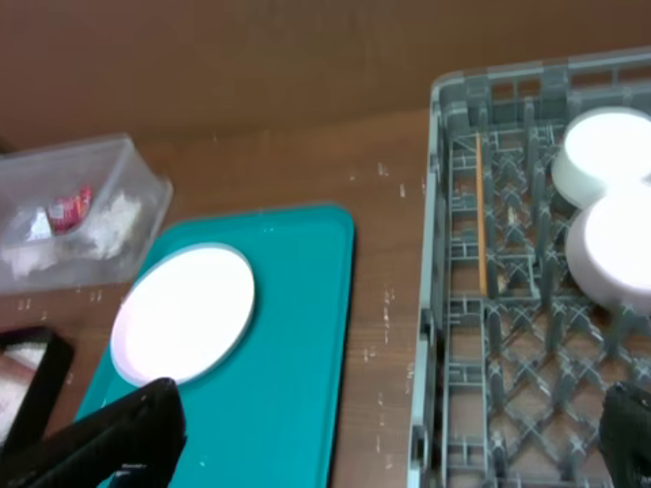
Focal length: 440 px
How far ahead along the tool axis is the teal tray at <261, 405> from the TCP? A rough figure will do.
Approximately 28 cm.
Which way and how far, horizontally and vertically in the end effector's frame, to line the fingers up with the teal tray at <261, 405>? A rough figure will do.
Move 14 cm left and 28 cm down.
